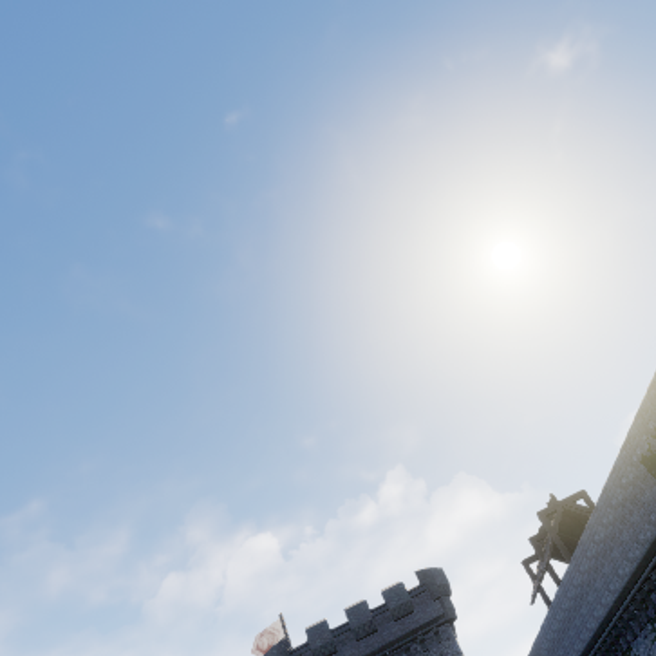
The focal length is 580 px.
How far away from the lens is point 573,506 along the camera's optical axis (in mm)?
29934

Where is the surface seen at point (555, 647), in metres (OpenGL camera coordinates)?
(12.51, -17.13, -31.10)

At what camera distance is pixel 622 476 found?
64.9 ft

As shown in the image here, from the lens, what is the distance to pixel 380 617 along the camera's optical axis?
37439mm

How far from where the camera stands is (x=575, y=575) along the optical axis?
2600cm

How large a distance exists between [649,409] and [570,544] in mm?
18615

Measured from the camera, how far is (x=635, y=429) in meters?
18.2

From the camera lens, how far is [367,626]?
36838 mm

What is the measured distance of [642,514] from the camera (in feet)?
63.4

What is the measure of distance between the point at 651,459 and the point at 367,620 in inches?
966

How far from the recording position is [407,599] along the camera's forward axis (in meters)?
37.4

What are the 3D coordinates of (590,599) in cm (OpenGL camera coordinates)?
(1187, -1205, -2533)

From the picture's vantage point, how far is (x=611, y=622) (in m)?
24.2

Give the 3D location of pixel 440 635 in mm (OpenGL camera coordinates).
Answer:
(7235, -18650, -36534)
